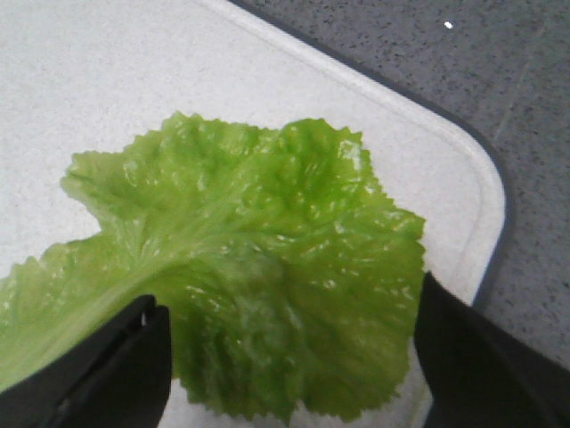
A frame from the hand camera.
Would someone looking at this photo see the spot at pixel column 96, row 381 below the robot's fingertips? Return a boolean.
true
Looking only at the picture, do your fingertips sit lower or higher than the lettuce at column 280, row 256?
lower
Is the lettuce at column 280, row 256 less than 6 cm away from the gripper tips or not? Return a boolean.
true
